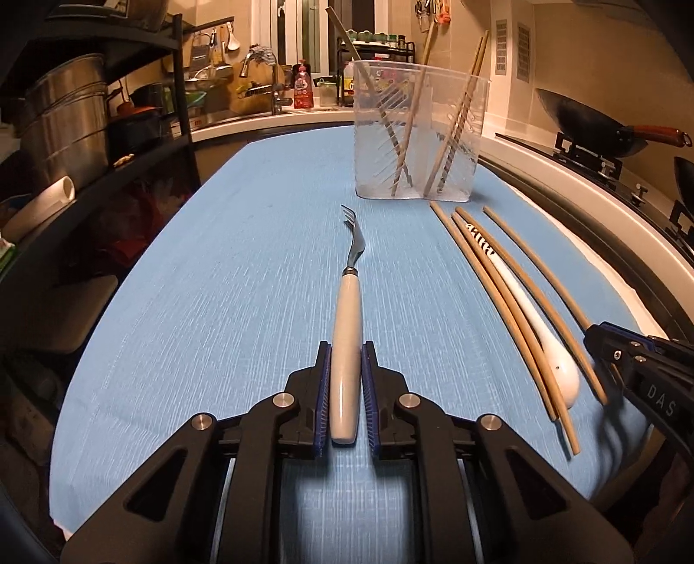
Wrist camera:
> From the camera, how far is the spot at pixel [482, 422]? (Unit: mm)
It's about 63 mm away.
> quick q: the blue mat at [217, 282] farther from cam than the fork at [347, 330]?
Yes
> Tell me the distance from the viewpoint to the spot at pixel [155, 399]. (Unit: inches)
Looks like 4.1 in.
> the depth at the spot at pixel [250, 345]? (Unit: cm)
Close to 13.7 cm.
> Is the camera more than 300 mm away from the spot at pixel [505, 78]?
Yes
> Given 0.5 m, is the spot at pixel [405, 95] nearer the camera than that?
Yes
